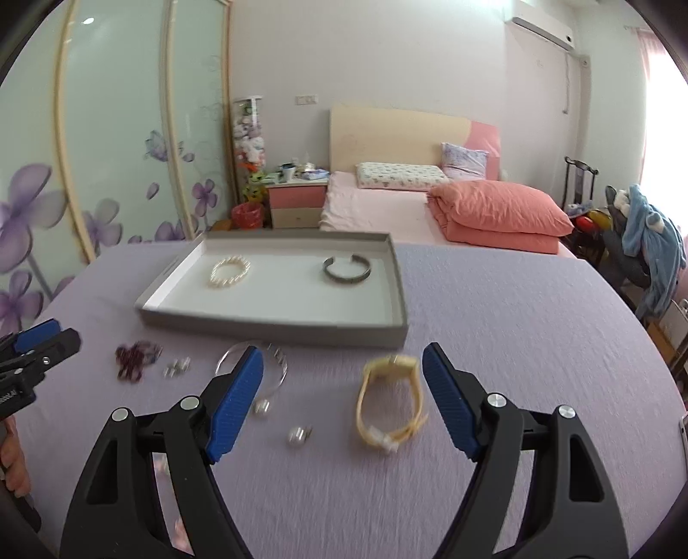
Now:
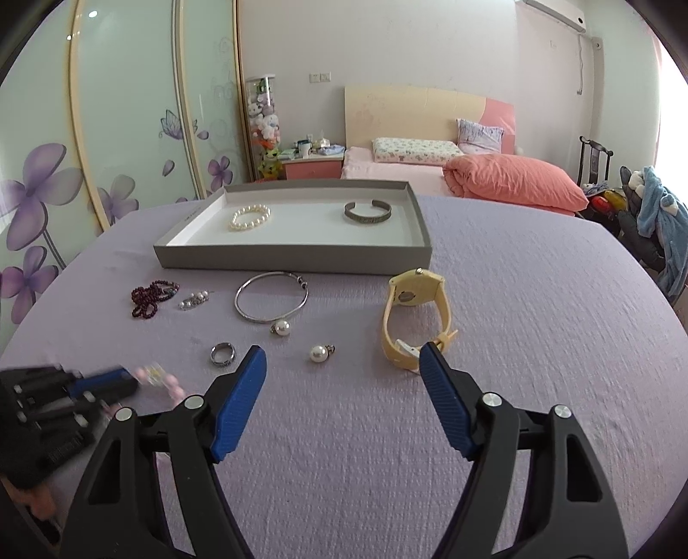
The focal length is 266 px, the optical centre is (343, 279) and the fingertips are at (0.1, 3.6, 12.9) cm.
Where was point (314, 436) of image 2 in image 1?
[296, 509]
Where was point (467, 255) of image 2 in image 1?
[445, 320]
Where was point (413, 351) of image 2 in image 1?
[384, 438]
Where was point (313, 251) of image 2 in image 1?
[290, 330]
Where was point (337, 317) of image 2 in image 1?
[315, 396]
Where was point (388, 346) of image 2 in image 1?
[361, 433]
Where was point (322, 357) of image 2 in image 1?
[300, 441]
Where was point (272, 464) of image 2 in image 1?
[260, 531]
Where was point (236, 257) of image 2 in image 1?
[215, 328]
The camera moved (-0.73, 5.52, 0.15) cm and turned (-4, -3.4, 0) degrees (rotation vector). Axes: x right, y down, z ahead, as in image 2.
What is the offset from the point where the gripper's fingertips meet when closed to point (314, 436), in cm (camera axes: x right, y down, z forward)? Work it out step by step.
Match in image 1: (296, 509)
Lens distortion: too large to triangulate
Depth by eye ~ 14.2 cm
Right of the camera ~ -1.8 cm
Down from the camera ~ 9.7 cm
From the fingertips = (right, down, depth) - fingertips = (-1.8, 9.7, 14.2) - (0.1, 3.6, 12.9) = (-1.9, 6.1, 1.3) cm
Is that point where the fingertips would close? no
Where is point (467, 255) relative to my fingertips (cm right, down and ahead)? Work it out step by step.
Match in image 1: (445, 320)
Lens distortion: too large to triangulate
Depth by eye ~ 28.6 cm
Right of the camera ~ 14.4 cm
Down from the camera ~ -2.8 cm
From the fingertips = (right, down, depth) - fingertips = (14.4, -2.8, 28.6) - (0.1, 3.6, 12.9) = (14.3, -6.4, 15.7) cm
Is that point where the fingertips would close? no
